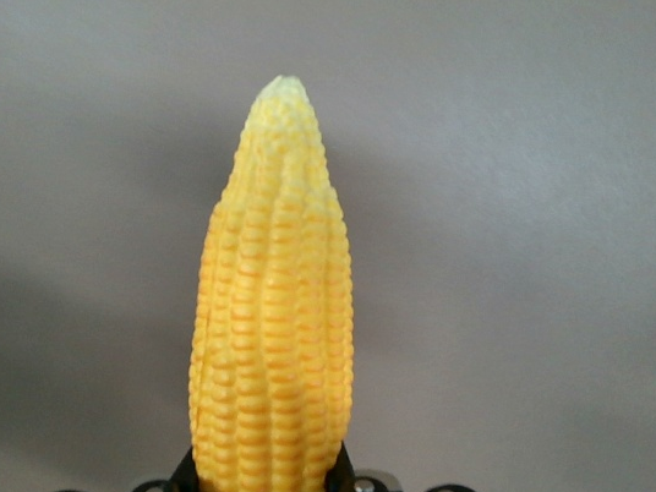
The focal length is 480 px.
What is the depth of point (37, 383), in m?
0.320
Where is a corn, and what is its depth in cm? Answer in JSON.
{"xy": [271, 357], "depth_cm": 11.5}
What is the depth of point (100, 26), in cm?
25.8
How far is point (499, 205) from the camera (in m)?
0.242
